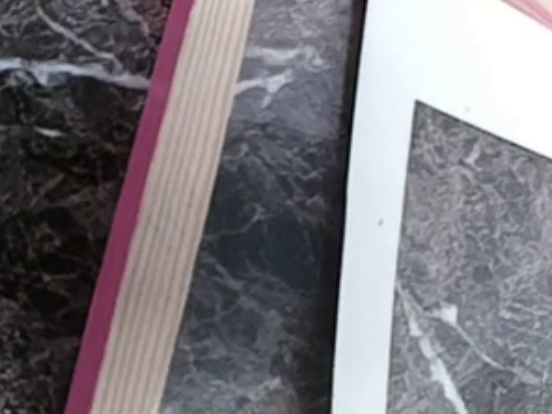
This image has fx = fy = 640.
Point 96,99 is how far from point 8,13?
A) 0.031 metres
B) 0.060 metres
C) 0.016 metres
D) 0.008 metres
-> A)
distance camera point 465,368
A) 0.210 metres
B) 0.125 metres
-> A)
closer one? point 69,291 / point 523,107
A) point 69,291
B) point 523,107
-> A)
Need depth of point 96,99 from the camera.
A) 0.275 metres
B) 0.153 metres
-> B)
